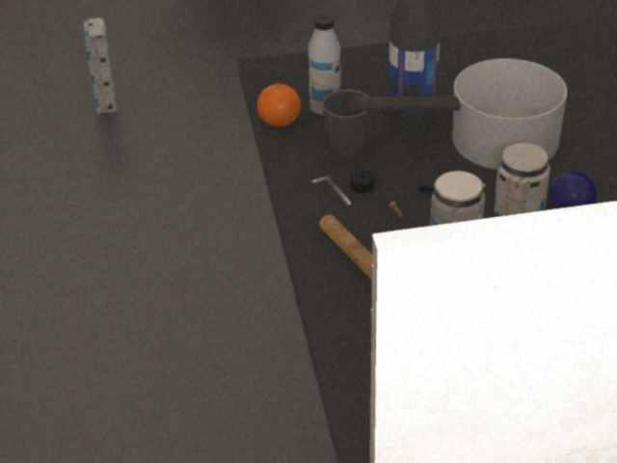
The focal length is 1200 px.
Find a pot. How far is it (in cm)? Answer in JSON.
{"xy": [493, 96], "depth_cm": 193.4}
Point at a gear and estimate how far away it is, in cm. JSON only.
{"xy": [362, 181], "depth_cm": 178.4}
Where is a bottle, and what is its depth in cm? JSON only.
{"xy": [323, 62], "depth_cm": 189.5}
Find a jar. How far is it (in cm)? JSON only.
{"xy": [522, 180], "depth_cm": 166.8}
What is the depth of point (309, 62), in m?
1.913
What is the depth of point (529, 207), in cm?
169.5
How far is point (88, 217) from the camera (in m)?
2.806
